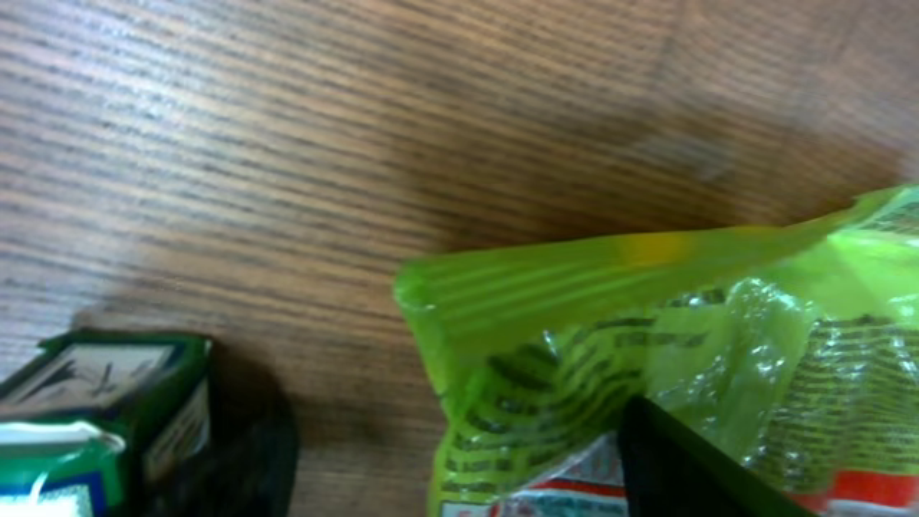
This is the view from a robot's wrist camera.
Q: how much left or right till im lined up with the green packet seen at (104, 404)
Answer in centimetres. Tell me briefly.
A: Looks like 4.7 centimeters to the left.
